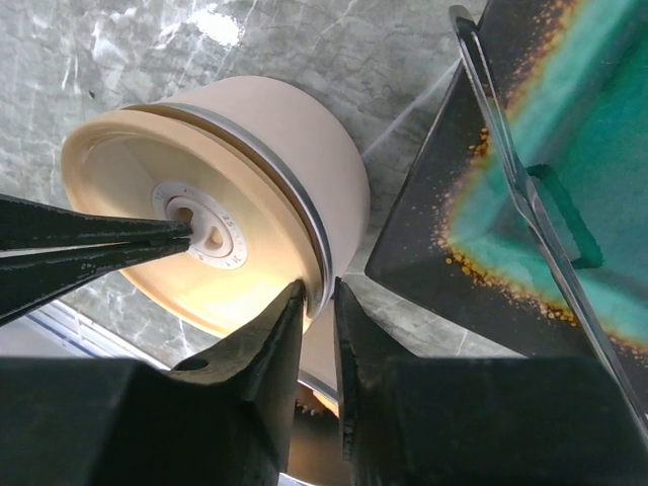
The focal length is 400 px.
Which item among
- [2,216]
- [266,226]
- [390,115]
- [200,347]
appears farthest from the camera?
[200,347]

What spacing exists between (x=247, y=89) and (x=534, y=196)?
0.365 feet

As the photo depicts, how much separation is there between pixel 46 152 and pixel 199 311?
7.91 inches

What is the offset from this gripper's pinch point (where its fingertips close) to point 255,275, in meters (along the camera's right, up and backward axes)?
(-0.025, 0.005, -0.008)

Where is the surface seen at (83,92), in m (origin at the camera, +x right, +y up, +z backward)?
(-0.150, 0.090, -0.238)

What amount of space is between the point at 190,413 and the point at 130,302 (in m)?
0.352

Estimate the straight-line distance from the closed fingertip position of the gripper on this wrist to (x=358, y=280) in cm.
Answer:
8.7

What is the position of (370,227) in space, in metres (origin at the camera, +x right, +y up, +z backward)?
(0.020, 0.007, -0.210)

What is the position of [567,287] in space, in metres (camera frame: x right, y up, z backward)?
(0.076, -0.015, -0.127)

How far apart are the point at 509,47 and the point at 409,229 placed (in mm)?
77

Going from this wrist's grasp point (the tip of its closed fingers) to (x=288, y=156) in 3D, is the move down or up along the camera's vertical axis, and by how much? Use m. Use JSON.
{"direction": "up", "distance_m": 0.047}

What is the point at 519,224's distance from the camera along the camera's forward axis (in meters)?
0.166

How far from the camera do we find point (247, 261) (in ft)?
0.501

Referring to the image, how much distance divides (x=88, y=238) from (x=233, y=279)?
5.9 cm

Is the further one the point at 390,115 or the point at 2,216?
the point at 390,115

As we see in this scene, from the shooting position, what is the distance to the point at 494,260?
174 mm

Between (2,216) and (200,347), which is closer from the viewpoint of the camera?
(2,216)

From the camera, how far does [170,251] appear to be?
14.3 centimetres

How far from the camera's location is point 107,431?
0.030 metres

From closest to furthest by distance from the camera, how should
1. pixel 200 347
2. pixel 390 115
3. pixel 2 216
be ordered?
1. pixel 2 216
2. pixel 390 115
3. pixel 200 347

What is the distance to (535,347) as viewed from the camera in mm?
180

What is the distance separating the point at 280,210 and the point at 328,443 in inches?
8.35

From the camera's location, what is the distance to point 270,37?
176 millimetres

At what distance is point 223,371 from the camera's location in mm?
68

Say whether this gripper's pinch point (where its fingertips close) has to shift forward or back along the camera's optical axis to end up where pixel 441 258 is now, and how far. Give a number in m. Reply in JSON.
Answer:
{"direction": "forward", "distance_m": 0.031}

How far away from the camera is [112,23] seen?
0.204 metres

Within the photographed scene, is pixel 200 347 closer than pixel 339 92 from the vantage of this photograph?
No
